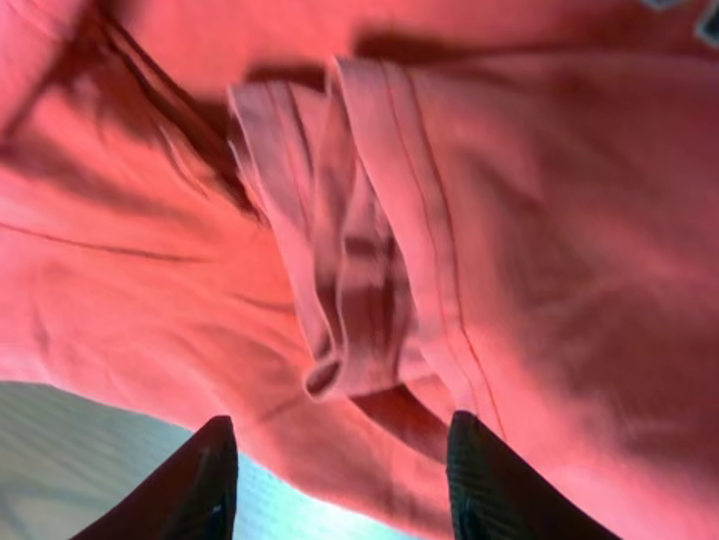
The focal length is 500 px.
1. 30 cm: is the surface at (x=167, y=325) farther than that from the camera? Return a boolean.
False
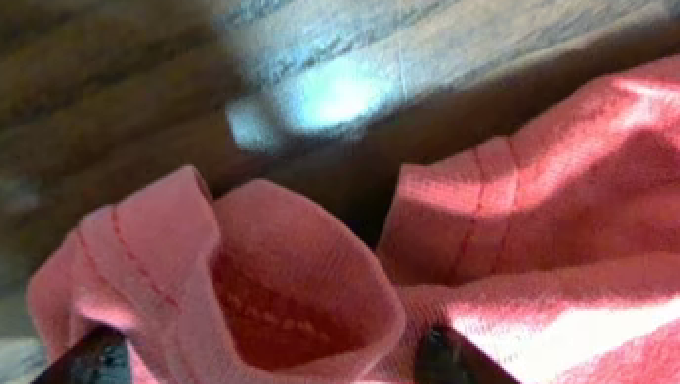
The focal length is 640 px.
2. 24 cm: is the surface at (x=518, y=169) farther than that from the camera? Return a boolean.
False
